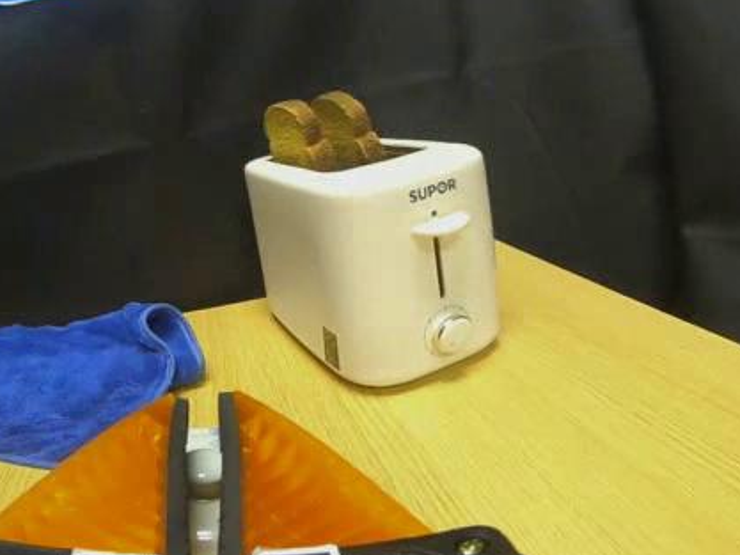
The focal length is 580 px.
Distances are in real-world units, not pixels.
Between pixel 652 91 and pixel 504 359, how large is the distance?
34.7 centimetres

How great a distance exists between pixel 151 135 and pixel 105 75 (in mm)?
78

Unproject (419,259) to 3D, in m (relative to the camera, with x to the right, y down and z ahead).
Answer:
(0.029, -0.011, 0.332)

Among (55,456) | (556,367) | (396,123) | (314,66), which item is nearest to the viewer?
(55,456)

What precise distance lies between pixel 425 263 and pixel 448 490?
0.479 ft

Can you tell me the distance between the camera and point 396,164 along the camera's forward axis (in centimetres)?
33.7

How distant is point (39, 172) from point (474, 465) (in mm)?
443

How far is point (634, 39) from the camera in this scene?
49.5cm

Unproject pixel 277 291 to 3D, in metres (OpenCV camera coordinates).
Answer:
(-0.076, 0.014, 0.468)

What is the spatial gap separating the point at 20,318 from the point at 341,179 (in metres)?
0.38

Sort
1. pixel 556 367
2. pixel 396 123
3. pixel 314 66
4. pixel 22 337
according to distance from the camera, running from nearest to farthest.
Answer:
pixel 556 367, pixel 22 337, pixel 314 66, pixel 396 123

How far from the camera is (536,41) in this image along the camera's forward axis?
1.845 feet

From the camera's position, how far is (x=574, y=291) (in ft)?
1.50

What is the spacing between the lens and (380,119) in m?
0.58

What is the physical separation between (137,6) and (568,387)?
49.3 centimetres

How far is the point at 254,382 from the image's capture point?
40.1cm

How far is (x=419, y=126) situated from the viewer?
602 mm

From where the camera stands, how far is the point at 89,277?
496 mm

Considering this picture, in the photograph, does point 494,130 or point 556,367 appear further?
point 494,130

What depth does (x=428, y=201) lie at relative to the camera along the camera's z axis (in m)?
0.32

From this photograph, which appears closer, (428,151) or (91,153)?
(428,151)

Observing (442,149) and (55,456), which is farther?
(442,149)

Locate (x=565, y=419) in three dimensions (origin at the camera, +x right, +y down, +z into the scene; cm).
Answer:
(11.4, 9.3, 30.0)
